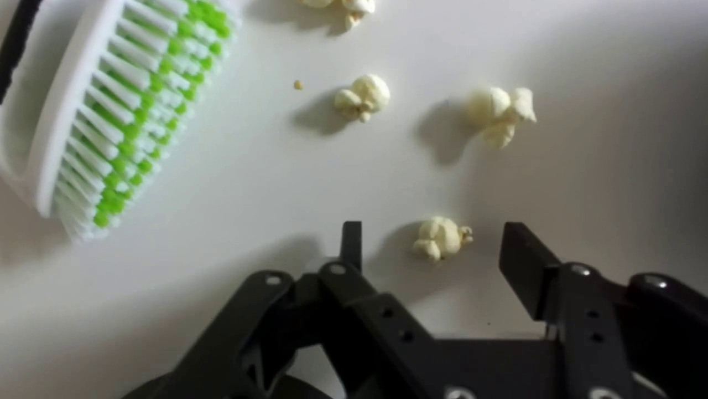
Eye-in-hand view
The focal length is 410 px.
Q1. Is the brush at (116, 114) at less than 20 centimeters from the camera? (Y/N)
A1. Y.

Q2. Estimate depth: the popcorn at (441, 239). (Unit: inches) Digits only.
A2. 6.6

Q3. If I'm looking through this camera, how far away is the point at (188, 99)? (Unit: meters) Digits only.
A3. 0.148

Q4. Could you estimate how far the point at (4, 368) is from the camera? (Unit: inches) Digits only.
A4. 7.4

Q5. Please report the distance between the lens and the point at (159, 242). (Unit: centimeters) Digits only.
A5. 17.6

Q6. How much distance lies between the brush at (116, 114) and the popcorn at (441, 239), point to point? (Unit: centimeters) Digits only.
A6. 12.6

